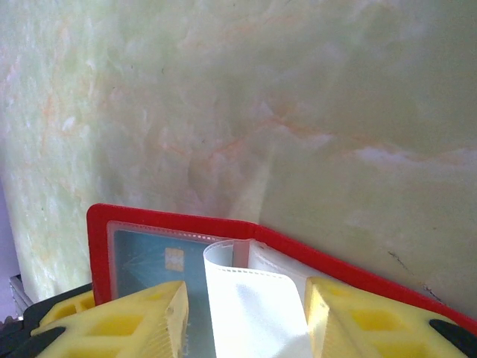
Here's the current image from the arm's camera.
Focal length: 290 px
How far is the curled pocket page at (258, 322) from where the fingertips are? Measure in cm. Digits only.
1.4

